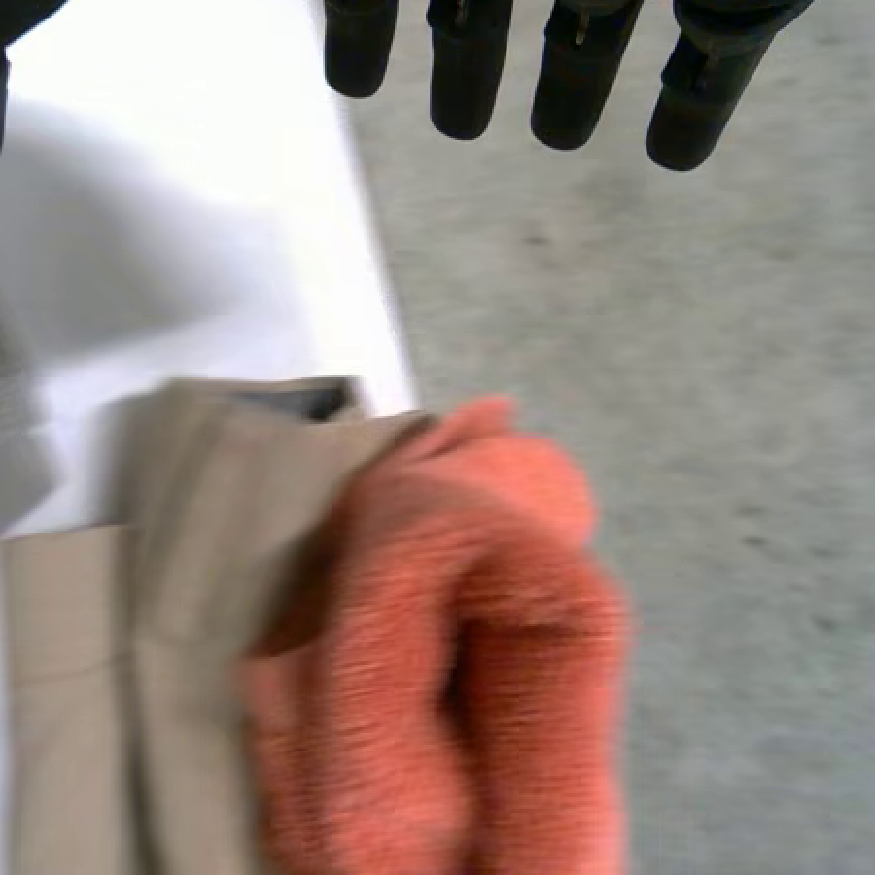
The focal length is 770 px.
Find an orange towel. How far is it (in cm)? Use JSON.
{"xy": [434, 689], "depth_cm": 14.8}
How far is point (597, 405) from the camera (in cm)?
52.6
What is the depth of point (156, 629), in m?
0.174
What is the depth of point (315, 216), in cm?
42.8
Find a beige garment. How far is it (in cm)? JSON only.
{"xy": [63, 582], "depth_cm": 17.6}
